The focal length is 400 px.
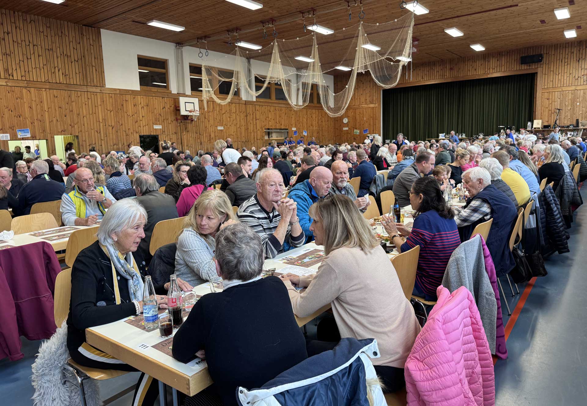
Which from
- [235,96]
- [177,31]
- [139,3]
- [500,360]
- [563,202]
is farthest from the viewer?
[235,96]

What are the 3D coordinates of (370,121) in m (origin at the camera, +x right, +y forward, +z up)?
(4.21, 22.02, 4.46)

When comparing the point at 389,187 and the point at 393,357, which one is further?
the point at 389,187

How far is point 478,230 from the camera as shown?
3.21 m

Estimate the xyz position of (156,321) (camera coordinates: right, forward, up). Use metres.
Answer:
(-0.66, 1.95, -0.57)

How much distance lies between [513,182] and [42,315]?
5.11 m

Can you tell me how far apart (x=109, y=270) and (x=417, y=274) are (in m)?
2.13

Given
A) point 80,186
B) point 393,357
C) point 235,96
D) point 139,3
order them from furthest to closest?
point 235,96 → point 139,3 → point 80,186 → point 393,357

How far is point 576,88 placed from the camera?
16328 mm

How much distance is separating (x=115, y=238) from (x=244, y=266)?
96cm

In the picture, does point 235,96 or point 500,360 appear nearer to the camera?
point 500,360

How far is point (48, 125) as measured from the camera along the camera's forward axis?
11828mm

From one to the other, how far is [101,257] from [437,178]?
14.3ft

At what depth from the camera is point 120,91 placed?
1330cm

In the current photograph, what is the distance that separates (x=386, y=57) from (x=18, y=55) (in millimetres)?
9851

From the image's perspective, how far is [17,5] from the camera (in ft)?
33.8

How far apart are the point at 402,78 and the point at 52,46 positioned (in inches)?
617

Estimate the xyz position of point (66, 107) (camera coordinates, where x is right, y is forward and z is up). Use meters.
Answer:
(-6.82, 12.12, 2.87)

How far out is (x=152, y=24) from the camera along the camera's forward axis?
466 inches

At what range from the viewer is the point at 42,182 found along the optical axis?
546 cm

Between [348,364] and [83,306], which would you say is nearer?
[348,364]

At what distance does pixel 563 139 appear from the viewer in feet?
34.1

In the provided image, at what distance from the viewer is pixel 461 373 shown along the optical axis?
163 centimetres
